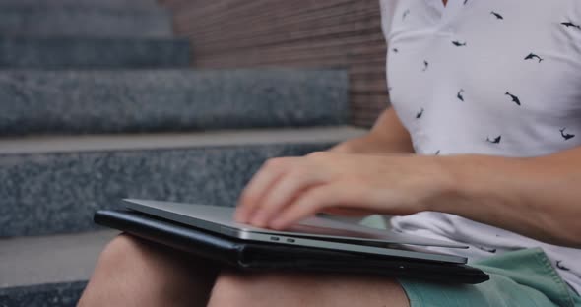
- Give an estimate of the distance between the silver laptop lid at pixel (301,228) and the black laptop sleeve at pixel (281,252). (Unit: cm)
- 5.7 centimetres
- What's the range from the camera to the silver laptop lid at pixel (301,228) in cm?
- 91.8 centimetres
